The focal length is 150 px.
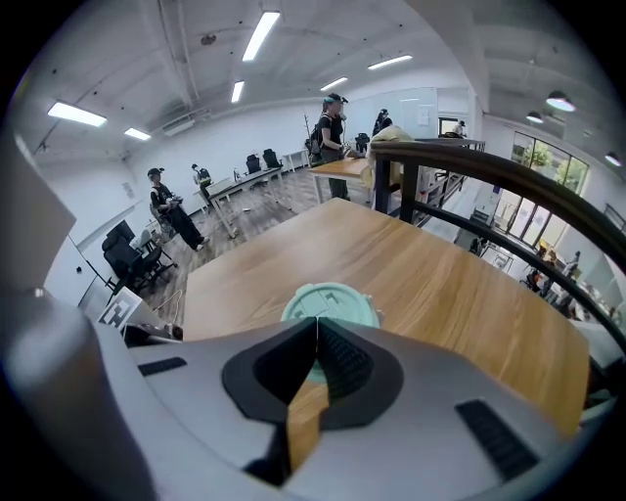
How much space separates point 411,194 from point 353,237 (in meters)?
0.310

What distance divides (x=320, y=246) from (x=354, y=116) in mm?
5644

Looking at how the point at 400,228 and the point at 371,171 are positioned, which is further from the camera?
the point at 371,171

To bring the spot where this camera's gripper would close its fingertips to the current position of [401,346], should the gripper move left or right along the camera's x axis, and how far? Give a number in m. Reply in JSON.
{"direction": "right", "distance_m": 0.050}

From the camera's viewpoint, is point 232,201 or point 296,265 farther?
point 232,201

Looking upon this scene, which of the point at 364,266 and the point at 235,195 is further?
the point at 235,195

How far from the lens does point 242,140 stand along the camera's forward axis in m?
4.147

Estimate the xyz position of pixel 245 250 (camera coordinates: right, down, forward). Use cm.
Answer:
(-28.7, 1.3, 54.0)

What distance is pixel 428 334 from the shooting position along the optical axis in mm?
214

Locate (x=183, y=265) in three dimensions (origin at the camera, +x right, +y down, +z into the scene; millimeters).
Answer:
(-2377, 318, 2054)

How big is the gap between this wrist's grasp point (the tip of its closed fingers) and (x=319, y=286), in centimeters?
3.1

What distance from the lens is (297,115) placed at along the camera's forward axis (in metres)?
4.501

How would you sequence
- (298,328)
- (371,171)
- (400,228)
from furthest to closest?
1. (371,171)
2. (400,228)
3. (298,328)

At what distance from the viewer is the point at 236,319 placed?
1.044ft

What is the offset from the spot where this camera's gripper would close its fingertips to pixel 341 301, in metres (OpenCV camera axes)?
(0.027, -0.007, 0.015)

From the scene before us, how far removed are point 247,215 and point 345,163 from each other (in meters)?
2.373

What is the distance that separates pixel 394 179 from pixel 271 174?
207.5 cm

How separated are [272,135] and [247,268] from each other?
6012 millimetres

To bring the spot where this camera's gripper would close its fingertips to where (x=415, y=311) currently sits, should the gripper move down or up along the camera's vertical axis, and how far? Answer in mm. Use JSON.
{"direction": "down", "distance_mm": 77}

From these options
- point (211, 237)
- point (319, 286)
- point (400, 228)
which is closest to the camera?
point (319, 286)

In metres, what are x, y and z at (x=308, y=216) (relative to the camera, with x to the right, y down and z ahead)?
(-0.045, -0.137, 0.647)

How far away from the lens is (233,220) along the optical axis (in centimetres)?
295.9

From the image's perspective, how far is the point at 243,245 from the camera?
1.893 feet

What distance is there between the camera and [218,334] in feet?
0.948

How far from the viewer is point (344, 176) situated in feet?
3.775

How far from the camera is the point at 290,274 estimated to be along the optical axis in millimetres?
405

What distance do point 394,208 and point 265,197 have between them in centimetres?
363.1
